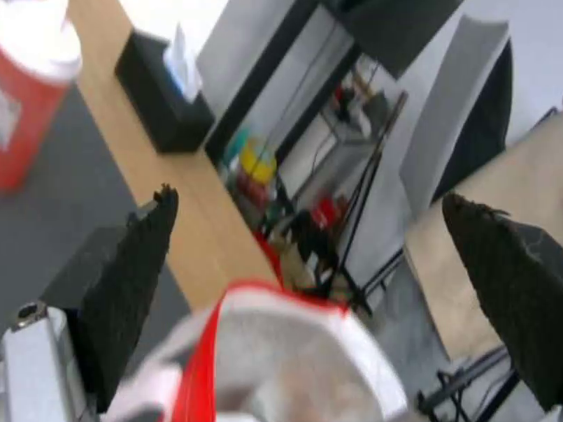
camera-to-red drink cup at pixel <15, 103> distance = 395 millimeters.
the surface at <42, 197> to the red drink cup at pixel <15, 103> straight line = 161 millimeters.
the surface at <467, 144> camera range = 1500 millimeters.
